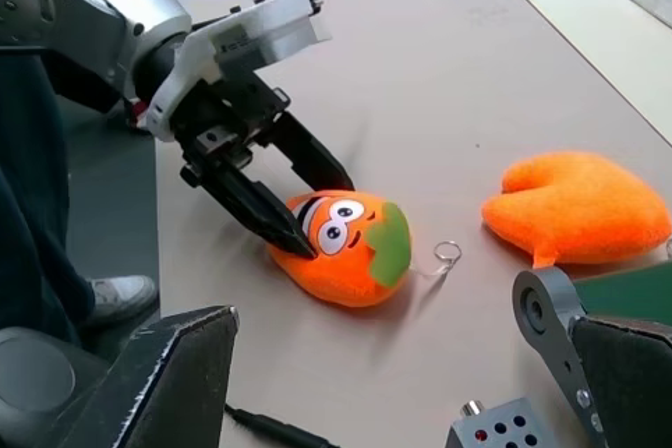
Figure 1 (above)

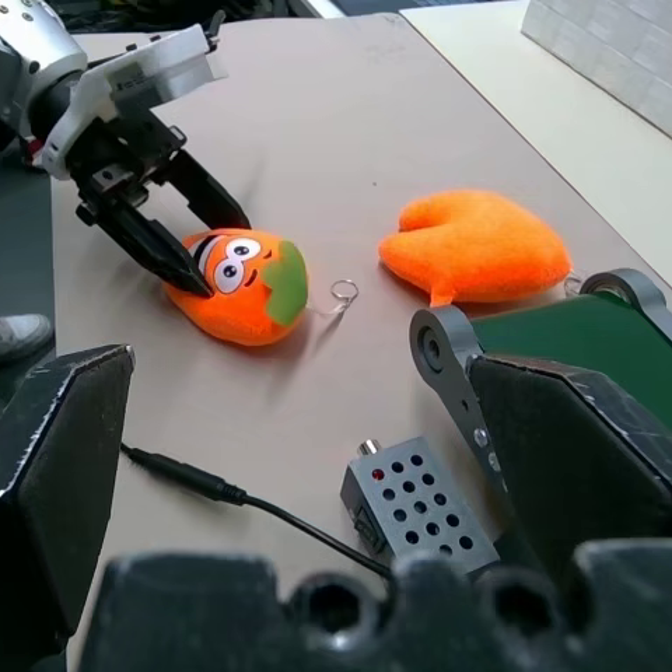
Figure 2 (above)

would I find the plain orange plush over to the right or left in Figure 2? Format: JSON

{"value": "right"}

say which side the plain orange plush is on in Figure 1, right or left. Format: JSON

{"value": "right"}

